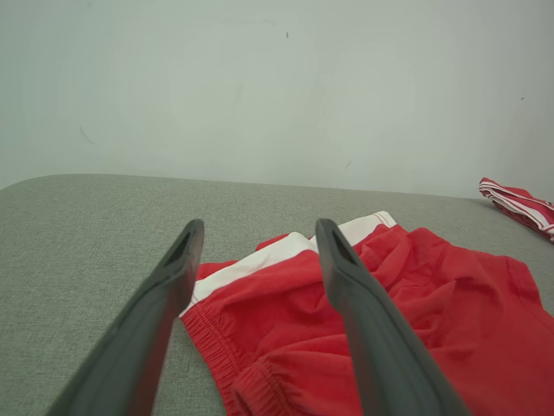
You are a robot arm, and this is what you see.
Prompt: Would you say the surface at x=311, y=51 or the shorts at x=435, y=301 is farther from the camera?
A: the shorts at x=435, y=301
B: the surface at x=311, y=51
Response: B

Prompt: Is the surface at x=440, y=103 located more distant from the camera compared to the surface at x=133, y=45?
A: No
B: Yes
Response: B

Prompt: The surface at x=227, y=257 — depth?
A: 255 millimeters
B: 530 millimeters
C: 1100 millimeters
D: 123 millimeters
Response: A

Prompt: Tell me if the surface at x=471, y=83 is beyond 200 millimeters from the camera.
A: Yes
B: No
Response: A

